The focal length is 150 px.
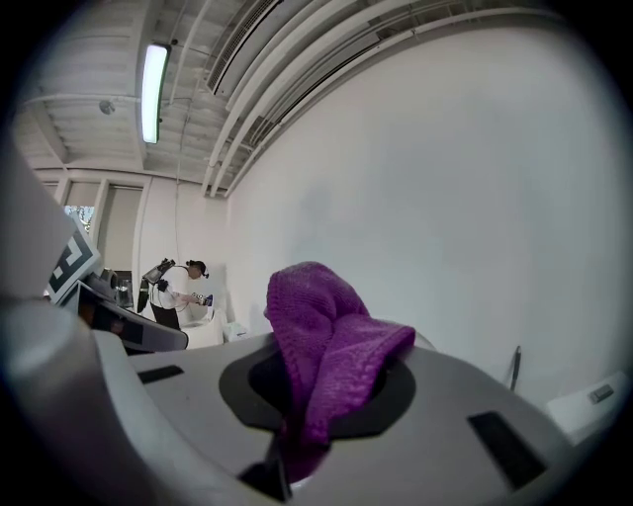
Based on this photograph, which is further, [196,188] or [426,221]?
[196,188]

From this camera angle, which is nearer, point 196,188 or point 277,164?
point 277,164

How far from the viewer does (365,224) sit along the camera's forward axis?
690 millimetres

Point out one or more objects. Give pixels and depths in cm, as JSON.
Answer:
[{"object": "purple cloth", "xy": [318, 309], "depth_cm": 9.2}]

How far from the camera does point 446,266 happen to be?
452 mm

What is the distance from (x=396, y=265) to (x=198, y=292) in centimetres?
293.1

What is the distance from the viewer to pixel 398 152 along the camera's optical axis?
0.57 m

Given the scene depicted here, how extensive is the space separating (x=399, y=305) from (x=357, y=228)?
0.40m

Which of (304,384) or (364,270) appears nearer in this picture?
(304,384)

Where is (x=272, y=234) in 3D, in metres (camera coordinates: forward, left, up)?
(1.273, 0.422, 0.169)

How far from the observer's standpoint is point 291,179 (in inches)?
44.39

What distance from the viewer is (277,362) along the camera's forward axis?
0.07 metres

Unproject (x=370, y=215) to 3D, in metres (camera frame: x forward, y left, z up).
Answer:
(0.673, -0.233, 0.179)

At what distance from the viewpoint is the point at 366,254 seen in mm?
682

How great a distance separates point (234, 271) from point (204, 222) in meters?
1.29

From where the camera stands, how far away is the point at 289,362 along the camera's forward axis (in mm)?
67

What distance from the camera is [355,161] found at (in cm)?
72.7

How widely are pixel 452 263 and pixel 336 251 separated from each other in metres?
0.53
